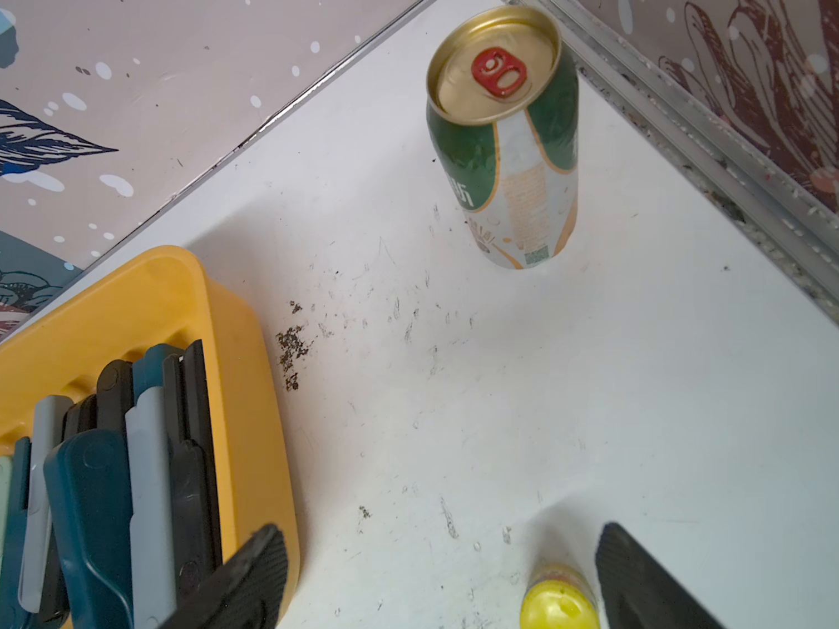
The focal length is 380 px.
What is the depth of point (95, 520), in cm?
21.2
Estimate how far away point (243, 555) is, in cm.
8.1
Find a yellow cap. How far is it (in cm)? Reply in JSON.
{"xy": [560, 617], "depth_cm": 15.8}
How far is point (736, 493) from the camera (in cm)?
17.9
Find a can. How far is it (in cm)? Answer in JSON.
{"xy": [501, 114], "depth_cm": 13.9}
